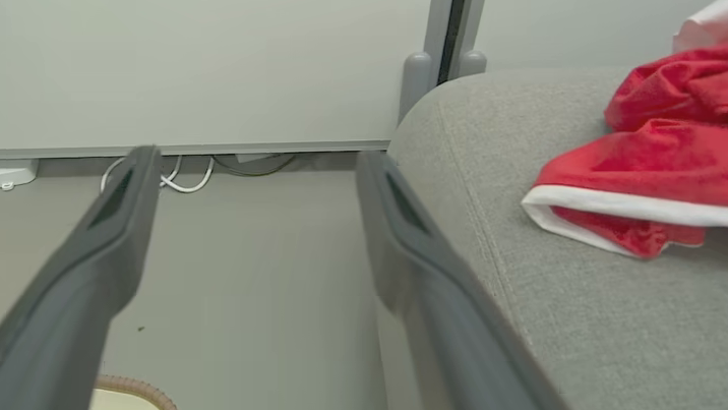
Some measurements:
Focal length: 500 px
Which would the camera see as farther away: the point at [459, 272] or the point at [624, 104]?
the point at [624, 104]
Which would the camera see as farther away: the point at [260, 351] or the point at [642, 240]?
the point at [260, 351]
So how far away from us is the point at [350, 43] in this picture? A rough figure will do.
about 0.71 meters
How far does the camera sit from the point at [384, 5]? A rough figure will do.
about 0.68 meters
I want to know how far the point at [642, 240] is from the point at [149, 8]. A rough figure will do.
about 0.62 meters
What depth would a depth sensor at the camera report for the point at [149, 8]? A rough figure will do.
about 0.62 meters
